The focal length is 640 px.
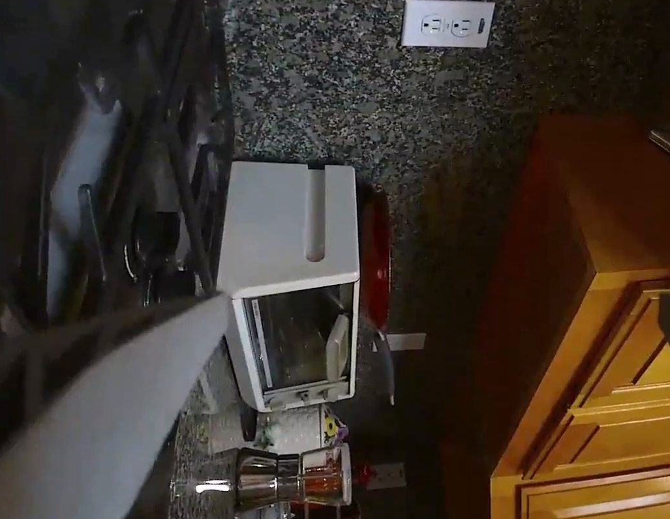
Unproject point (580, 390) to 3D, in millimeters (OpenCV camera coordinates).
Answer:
(359, 205, 940)

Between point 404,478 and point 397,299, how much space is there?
78.4 cm

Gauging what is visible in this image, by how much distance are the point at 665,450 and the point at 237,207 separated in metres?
0.959

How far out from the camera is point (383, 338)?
100.1 cm

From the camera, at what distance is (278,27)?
2.473ft

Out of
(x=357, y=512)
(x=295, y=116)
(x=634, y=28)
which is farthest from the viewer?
(x=357, y=512)

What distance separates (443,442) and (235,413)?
2.613ft

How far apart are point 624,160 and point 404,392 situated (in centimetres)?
92.7

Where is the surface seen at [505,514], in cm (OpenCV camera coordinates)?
(33.6, 53.0, 131.9)

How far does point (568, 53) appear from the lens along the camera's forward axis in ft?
2.555

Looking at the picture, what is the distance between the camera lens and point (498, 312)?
45.57 inches

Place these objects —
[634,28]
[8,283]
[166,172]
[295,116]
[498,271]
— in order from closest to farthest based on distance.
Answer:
[8,283] < [166,172] < [634,28] < [295,116] < [498,271]

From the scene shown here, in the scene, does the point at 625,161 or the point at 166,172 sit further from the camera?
the point at 625,161

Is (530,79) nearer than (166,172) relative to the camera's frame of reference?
No

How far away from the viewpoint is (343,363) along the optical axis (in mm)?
1014

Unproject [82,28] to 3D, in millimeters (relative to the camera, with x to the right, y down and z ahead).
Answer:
(-133, -115, 323)

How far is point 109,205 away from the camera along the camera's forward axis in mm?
395

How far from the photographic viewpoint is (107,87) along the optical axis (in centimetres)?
36.8

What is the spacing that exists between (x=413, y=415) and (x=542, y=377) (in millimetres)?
798

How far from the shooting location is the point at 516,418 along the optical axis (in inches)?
43.30

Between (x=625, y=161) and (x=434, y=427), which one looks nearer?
(x=625, y=161)

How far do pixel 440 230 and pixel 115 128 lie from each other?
757 millimetres

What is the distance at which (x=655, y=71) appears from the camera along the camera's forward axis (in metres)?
0.793
